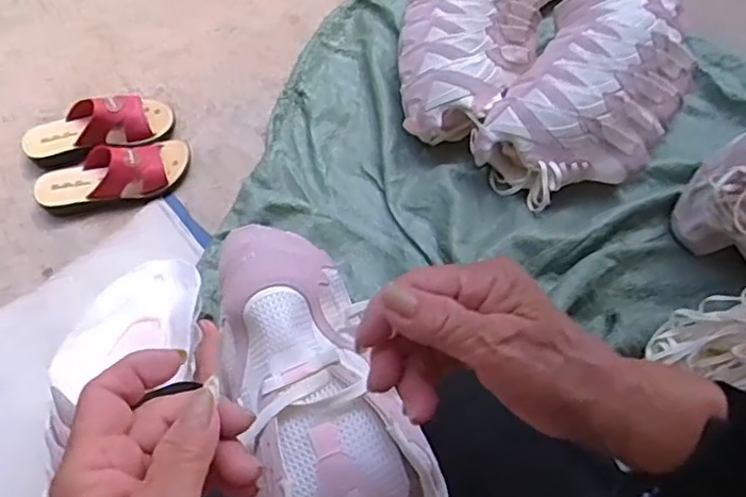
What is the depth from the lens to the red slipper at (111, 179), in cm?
94.3
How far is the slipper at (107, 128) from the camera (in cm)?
98.7
